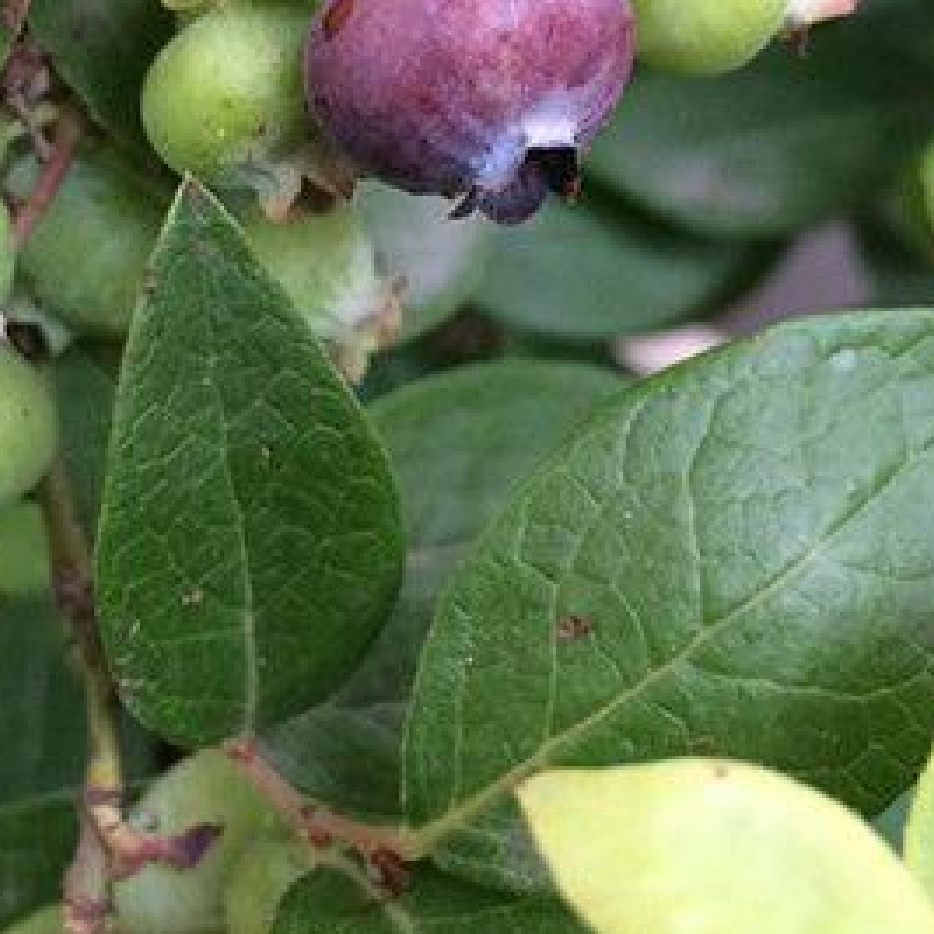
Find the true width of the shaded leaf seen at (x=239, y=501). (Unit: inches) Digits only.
0.6
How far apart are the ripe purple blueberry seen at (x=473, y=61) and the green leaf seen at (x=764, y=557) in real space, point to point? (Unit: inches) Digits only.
1.2
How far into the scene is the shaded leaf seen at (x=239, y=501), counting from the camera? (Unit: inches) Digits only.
6.9
